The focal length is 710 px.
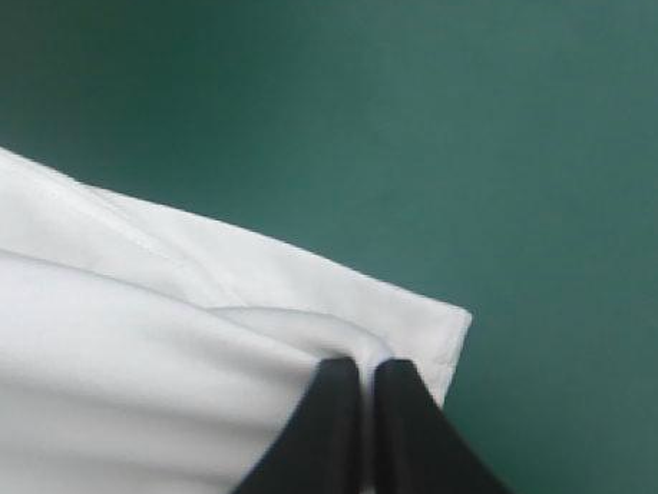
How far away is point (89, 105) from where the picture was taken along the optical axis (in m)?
0.23

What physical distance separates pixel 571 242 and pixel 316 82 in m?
0.09

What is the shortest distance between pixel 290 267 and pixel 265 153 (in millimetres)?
38

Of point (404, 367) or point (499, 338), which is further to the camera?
point (499, 338)

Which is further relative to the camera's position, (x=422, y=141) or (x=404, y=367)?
(x=422, y=141)

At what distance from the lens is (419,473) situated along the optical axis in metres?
0.08

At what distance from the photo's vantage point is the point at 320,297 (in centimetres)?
20.5

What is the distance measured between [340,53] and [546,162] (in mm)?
73

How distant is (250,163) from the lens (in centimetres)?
22.0

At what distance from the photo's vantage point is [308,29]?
227mm

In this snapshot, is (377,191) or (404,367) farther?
(377,191)

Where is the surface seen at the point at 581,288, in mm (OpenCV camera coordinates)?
(72, 12, 202)

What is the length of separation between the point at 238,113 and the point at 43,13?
7.7 centimetres

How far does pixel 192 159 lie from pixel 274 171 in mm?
26

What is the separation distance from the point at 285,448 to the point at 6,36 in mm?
203

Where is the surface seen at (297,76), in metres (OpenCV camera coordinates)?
(-0.010, -0.054, 0.224)

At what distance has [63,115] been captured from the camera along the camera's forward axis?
23.0 cm

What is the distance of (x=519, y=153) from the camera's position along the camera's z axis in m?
0.21

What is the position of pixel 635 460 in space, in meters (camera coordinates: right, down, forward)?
(0.083, 0.058, 0.192)

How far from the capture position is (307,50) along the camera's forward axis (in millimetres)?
226

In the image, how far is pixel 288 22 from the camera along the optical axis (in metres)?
0.23
